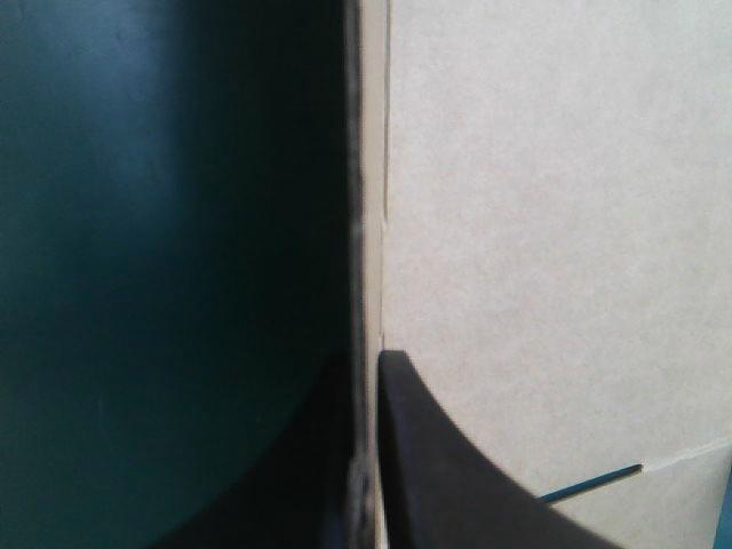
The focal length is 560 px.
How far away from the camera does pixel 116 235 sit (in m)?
0.133

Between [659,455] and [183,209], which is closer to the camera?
[183,209]

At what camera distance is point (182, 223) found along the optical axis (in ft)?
0.452

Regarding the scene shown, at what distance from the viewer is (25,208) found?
0.408ft

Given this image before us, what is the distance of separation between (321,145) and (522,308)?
0.295 feet

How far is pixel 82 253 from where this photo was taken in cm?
13.1

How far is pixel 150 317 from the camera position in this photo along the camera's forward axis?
0.461 ft

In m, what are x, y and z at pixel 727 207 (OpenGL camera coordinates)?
(0.138, 0.015, -0.216)

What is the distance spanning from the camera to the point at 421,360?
0.178 meters

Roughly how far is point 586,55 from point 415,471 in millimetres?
144

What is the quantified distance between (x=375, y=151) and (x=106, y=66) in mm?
67

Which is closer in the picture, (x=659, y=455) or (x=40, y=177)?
(x=40, y=177)

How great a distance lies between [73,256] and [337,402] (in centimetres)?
7.6

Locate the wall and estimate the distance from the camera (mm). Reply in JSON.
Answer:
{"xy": [550, 229], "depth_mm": 185}

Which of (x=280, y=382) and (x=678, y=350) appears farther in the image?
(x=678, y=350)

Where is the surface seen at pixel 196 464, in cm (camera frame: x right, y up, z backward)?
(-4.5, -6.0, -15.6)

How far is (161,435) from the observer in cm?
15.0

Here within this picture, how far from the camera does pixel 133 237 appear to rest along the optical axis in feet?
0.440
